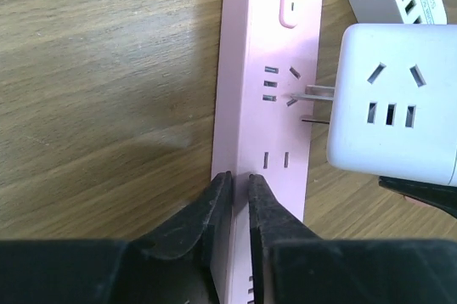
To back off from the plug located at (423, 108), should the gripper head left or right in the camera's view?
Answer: Left
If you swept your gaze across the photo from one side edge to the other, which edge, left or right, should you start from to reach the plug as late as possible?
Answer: Left
